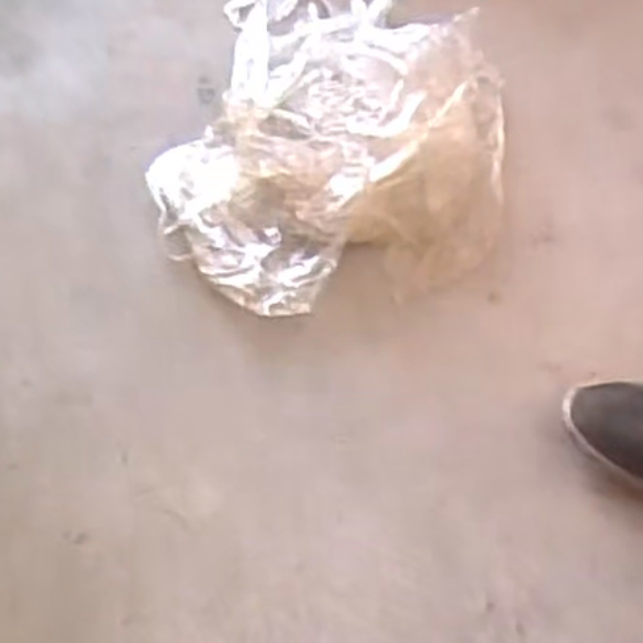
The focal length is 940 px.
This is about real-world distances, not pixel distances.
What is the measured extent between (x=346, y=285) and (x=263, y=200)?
13.5 centimetres

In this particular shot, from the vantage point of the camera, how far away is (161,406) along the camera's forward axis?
3.097ft

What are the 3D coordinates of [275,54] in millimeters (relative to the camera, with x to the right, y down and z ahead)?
(-59, -307, 1122)

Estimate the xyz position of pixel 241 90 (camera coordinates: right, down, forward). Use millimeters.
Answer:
(-93, -255, 1066)

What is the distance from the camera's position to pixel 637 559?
942 millimetres

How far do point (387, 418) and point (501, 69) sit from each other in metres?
0.455

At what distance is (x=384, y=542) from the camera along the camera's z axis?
91.3cm

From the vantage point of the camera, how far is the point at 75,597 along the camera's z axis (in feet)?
2.779

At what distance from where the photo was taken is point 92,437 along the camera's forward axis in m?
0.919

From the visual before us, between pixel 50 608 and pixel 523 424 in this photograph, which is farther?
pixel 523 424

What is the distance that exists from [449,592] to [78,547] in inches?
13.94

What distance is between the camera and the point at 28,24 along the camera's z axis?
45.42 inches

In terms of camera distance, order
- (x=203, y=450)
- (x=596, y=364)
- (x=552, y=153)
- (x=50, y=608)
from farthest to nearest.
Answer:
(x=552, y=153) → (x=596, y=364) → (x=203, y=450) → (x=50, y=608)

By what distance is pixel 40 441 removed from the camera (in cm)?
91.0

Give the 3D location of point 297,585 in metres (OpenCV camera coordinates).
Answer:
(-0.024, 0.251, 0.882)

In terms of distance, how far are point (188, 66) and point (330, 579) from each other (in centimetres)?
64.6

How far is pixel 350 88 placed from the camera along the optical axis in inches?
43.63

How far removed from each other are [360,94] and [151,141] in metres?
0.245

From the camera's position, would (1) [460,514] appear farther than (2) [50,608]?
Yes

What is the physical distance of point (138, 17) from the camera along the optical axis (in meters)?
1.186

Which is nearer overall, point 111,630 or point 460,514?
point 111,630

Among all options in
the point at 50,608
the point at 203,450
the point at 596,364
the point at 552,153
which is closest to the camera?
the point at 50,608

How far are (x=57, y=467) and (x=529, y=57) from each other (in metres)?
0.729
